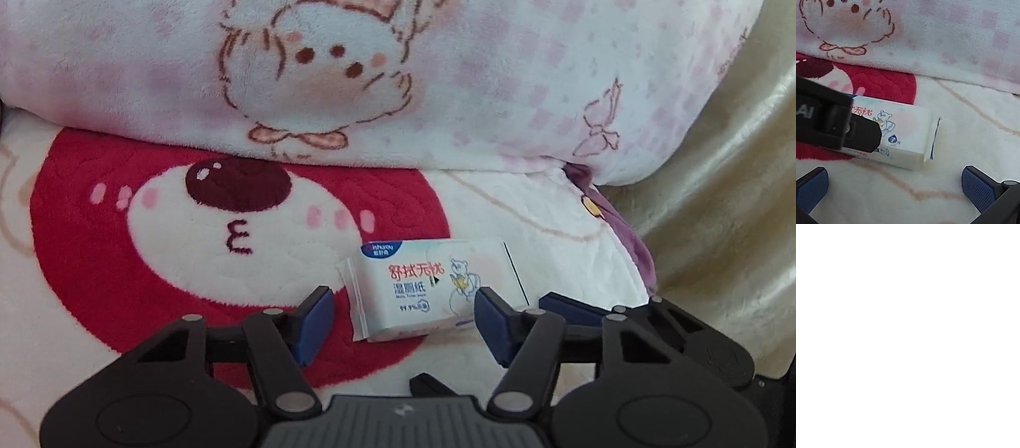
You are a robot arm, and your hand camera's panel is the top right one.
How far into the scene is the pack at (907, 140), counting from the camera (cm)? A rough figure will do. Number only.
16
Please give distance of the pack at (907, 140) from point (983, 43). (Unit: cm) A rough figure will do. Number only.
11
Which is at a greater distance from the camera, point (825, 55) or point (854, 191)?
point (825, 55)
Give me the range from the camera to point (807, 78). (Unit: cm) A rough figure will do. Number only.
22
